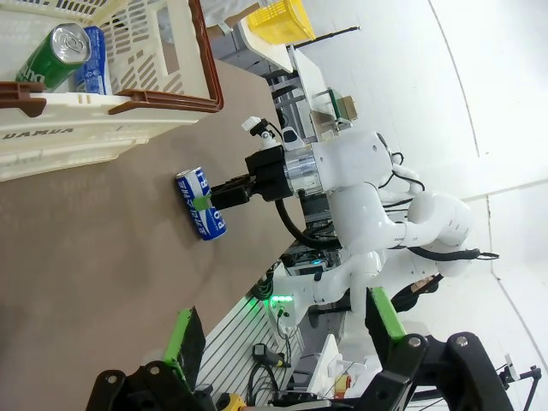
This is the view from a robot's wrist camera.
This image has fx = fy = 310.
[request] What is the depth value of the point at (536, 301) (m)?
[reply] 2.54 m
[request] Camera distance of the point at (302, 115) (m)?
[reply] 4.21 m
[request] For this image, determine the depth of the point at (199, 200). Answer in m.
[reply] 0.53 m
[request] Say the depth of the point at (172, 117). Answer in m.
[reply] 0.30 m
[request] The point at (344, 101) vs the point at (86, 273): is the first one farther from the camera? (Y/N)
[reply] Y
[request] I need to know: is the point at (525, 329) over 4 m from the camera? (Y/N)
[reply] N
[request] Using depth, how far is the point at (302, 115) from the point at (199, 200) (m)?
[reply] 3.93 m
